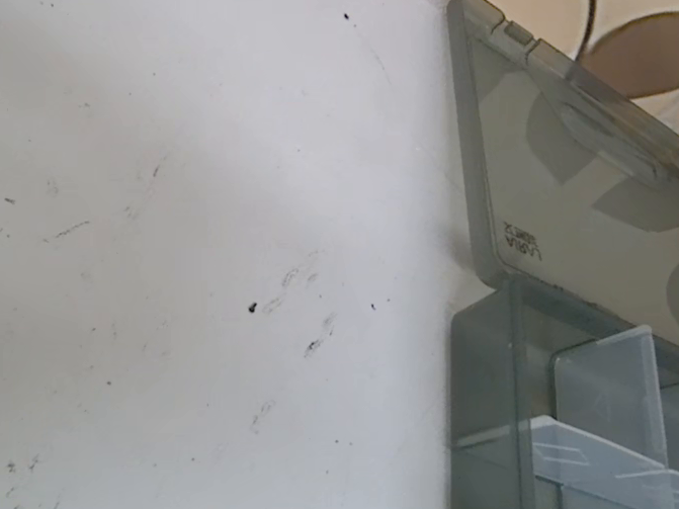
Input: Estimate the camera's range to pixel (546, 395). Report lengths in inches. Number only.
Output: 14.0
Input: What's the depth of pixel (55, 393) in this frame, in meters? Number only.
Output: 0.223
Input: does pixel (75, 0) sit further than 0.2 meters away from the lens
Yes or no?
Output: Yes
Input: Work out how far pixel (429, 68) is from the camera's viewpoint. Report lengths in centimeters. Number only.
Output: 41.3
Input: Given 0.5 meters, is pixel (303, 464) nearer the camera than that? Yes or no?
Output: Yes
